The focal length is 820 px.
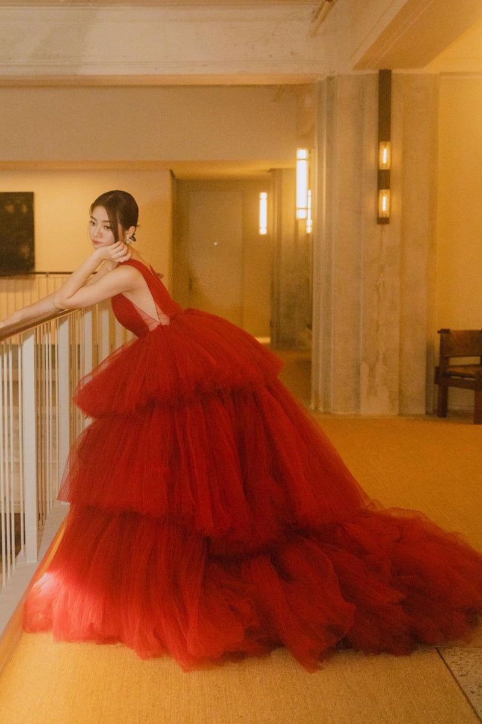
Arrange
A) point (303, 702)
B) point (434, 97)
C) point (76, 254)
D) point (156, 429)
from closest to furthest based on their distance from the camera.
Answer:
point (303, 702) < point (156, 429) < point (434, 97) < point (76, 254)

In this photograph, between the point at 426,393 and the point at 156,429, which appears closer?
the point at 156,429

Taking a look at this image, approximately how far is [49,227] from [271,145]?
11.7 feet

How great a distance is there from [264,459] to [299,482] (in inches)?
5.5

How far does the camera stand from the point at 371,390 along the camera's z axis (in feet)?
21.6

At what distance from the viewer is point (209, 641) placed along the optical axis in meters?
2.29

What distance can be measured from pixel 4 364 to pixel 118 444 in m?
0.48

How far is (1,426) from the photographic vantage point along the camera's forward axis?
8.06 feet

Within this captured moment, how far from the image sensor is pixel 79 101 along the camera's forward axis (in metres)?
9.80

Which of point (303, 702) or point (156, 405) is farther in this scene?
point (156, 405)

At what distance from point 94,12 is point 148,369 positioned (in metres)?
4.59

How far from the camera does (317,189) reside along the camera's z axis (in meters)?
6.72

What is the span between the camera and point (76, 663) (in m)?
2.35

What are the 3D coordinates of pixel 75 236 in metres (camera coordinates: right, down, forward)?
(-2.37, -1.78, 11.63)

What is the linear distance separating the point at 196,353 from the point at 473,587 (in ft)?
3.87

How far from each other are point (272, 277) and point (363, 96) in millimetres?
6021

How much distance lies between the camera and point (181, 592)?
7.99 feet

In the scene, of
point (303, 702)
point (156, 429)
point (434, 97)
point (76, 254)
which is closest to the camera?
point (303, 702)

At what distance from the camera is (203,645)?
2.28 metres

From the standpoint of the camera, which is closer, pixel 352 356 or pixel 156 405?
pixel 156 405

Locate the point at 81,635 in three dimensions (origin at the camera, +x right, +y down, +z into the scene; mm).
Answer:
(-481, 824, 2461)

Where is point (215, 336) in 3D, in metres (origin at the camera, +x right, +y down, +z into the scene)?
(-0.09, -0.09, 2.88)

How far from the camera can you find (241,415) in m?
2.79
